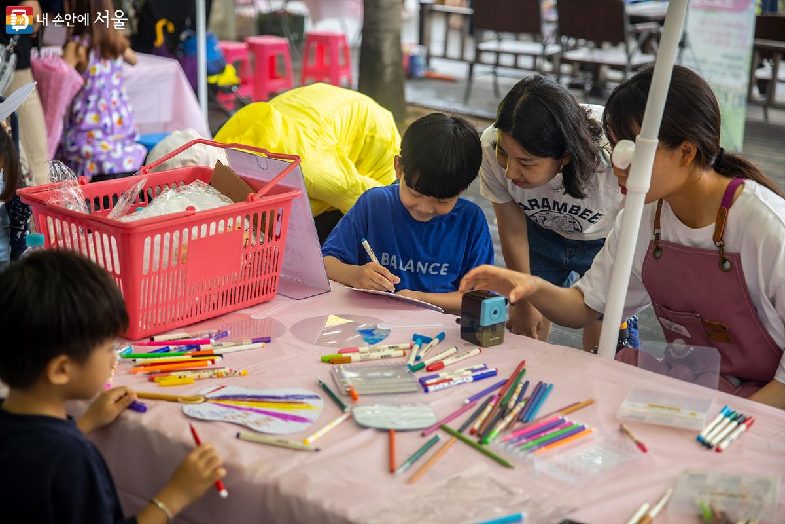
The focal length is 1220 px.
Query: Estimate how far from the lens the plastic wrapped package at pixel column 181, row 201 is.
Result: approximately 7.1 ft
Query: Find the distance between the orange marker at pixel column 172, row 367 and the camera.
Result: approximately 6.2 ft
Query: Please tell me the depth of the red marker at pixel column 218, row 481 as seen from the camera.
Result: approximately 5.5 ft
